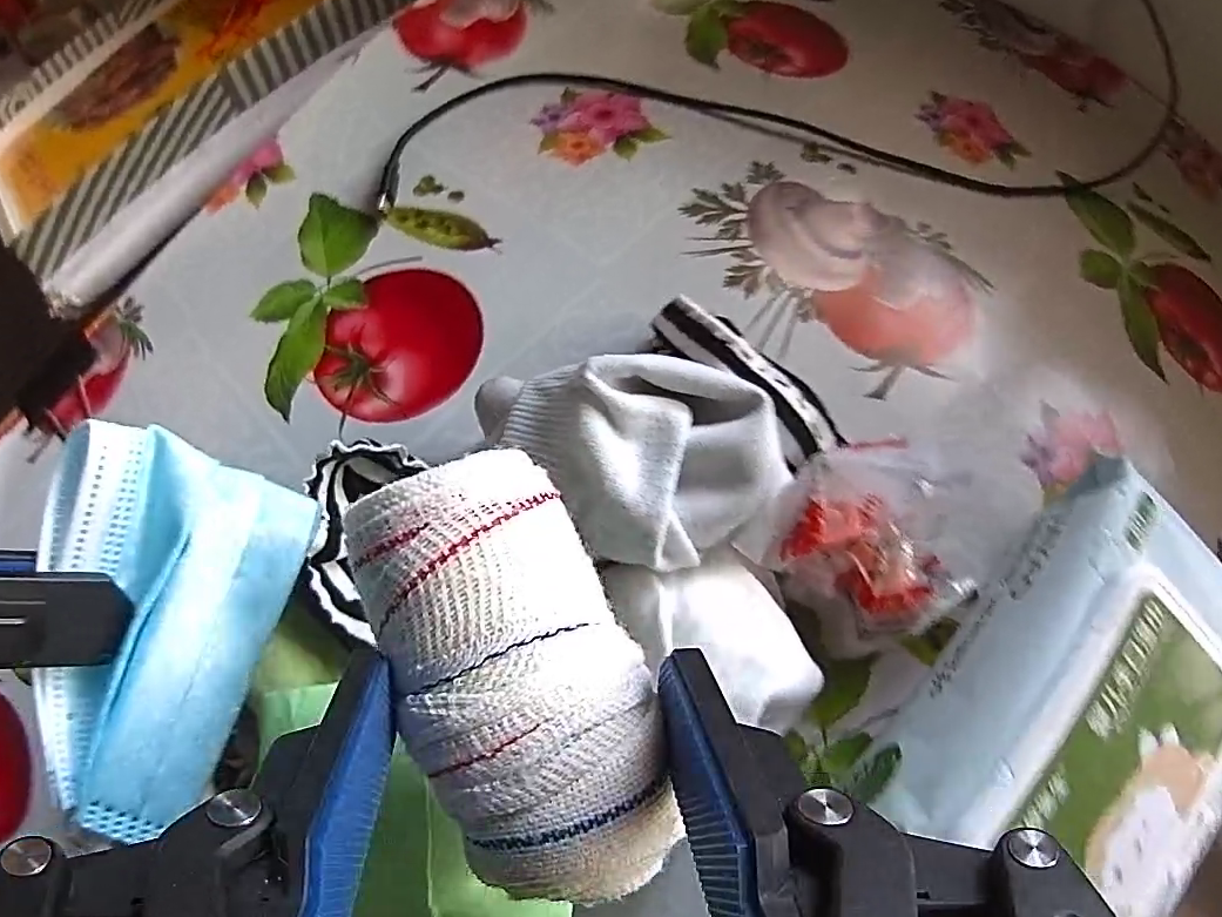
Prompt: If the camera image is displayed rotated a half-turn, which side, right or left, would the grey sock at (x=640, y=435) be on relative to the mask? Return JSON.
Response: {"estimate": "left"}

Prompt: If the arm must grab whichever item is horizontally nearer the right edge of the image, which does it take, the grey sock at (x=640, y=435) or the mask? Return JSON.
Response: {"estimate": "the grey sock"}

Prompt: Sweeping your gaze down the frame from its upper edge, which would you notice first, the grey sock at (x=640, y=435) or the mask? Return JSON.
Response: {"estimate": "the grey sock"}

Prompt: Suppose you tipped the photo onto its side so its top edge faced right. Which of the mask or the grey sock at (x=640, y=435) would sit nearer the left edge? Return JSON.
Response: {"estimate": "the mask"}

